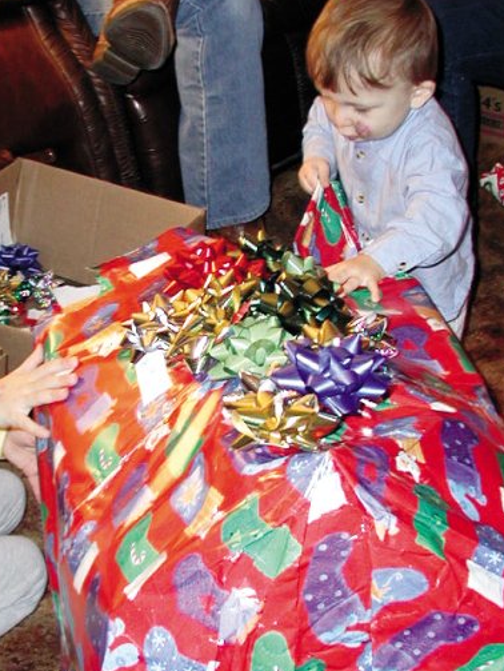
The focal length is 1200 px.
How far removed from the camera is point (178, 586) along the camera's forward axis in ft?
3.70

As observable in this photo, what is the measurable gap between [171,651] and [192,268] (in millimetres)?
504

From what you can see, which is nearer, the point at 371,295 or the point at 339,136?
the point at 371,295

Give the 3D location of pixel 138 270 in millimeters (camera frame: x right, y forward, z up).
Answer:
(-146, 1538, 83)

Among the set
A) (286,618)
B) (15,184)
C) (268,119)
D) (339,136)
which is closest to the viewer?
(286,618)

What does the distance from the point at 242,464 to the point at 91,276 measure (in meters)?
1.15

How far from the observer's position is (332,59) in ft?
5.45

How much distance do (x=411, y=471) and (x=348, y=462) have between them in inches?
2.6

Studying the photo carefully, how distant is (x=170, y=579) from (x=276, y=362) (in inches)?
10.1

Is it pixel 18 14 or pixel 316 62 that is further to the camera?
pixel 18 14

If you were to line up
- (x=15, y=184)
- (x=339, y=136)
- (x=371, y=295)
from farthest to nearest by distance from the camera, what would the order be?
(x=15, y=184), (x=339, y=136), (x=371, y=295)

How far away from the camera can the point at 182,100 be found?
8.13 feet

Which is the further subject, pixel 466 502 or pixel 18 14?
pixel 18 14

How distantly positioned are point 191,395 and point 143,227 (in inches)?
34.8

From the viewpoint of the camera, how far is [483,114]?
2.97 m

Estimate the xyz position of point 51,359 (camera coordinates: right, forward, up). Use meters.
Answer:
(-0.25, 1.48, -0.03)

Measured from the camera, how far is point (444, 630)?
3.63 ft

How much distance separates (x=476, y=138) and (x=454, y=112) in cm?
9

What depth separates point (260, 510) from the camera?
1137 mm

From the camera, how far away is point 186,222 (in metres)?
2.02

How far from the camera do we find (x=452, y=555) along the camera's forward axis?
112 centimetres

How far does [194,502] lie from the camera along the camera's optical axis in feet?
3.84

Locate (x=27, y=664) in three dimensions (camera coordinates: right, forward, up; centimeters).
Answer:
(-32, 170, -47)
